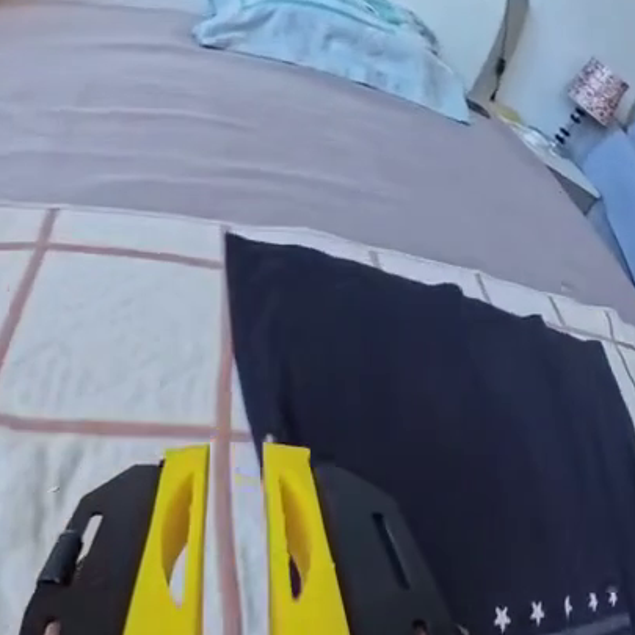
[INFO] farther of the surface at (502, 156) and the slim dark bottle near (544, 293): no slim dark bottle visible
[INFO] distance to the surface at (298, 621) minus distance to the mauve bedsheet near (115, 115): -22.4 inches
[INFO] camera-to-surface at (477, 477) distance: 15.5 inches
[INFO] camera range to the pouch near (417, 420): not found
